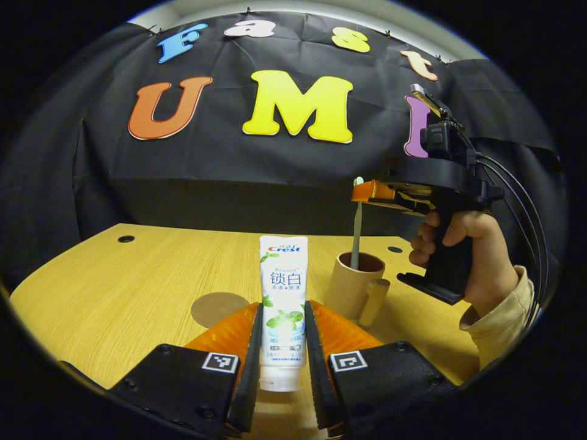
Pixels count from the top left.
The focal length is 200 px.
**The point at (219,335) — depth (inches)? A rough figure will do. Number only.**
3

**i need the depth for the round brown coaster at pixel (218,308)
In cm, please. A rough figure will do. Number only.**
28

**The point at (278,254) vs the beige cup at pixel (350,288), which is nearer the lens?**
point at (278,254)

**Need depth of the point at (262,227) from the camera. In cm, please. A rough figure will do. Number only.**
63

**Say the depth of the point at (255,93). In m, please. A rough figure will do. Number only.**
0.50

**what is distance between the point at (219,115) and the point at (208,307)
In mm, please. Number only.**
594

